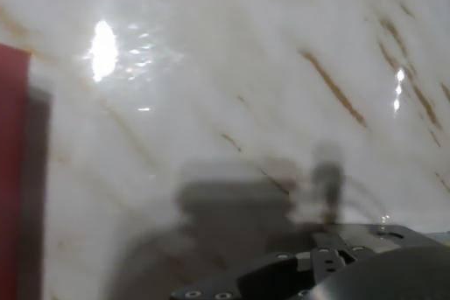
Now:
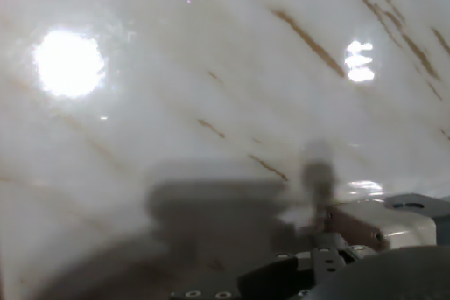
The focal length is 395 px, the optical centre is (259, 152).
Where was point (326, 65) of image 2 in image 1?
[340, 102]
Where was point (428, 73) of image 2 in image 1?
[431, 122]
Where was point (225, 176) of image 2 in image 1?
[238, 184]
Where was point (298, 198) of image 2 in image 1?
[298, 213]
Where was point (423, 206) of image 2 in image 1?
[402, 237]
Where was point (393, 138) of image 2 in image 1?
[390, 174]
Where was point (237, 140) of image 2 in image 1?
[253, 155]
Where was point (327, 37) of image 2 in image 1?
[345, 79]
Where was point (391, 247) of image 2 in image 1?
hidden
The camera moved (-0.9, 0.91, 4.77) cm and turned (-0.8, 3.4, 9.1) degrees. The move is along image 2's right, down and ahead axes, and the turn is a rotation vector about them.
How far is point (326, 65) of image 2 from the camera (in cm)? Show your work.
Match in image 1: (340, 102)
Lens distortion: small
Without the rotation = (340, 102) rotated by (0.8, -3.4, -9.1) degrees = (307, 87)
Disparity in y = 87 - 65 = 22 px
Pixels from centre = 87 - 152 = -65 px
Depth = (focal length × move down - pixels from centre × move ahead) / disparity = (395 × 0.91 - (-65) × 4.77) / 22 = (359.45 - (-310.05)) / 22 = 669.5 / 22 = 30.4 cm
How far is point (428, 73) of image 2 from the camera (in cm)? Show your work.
Match in image 1: (431, 122)
Lens distortion: small
Without the rotation = (431, 122) rotated by (0.8, -3.4, -9.1) degrees = (397, 93)
Disparity in x = 397 - 428 = -31 px
Pixels from centre = 397 - 259 = 138 px
Depth = (focal length × move right - pixels from centre × move ahead) / disparity = (395 × (-0.9) - 138 × 4.77) / (-31) = (-355.5 - 658.26) / (-31) = -1013.76 / (-31) = 32.7 cm
